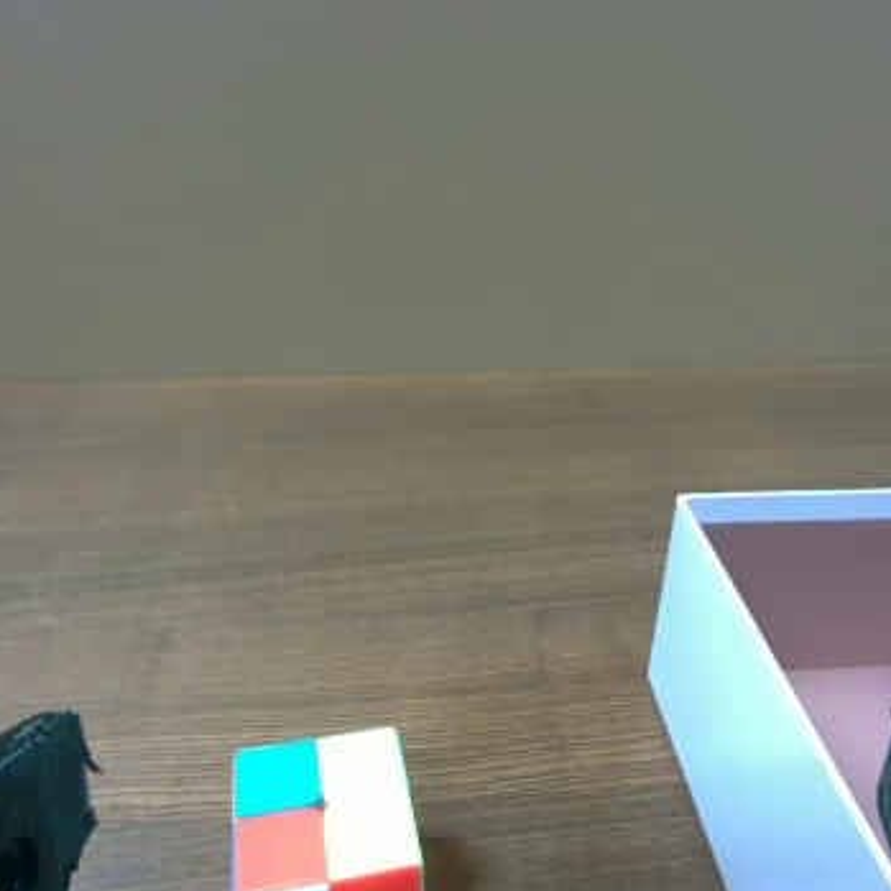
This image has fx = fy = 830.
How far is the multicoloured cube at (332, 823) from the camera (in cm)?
22.8
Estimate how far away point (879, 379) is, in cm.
63.7
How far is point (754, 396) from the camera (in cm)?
59.8
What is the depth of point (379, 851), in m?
0.220
